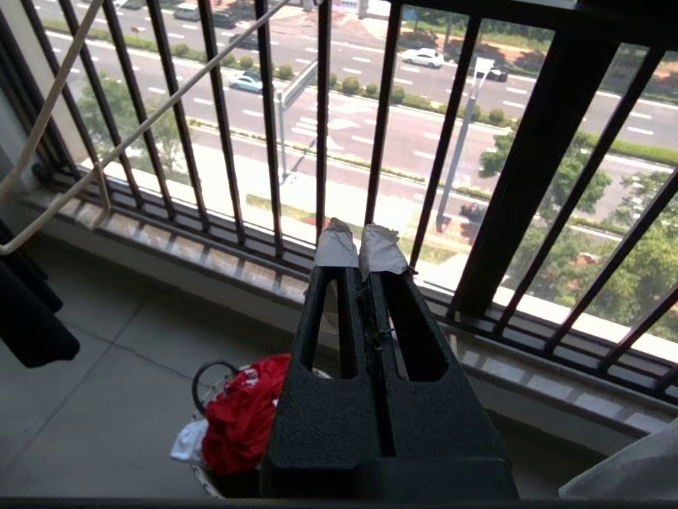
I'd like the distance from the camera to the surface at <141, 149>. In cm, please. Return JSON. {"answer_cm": 130.1}
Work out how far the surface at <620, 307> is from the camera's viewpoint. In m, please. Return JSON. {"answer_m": 1.032}
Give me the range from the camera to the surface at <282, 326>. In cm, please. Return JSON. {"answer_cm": 140.2}
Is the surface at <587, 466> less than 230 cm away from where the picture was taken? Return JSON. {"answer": true}
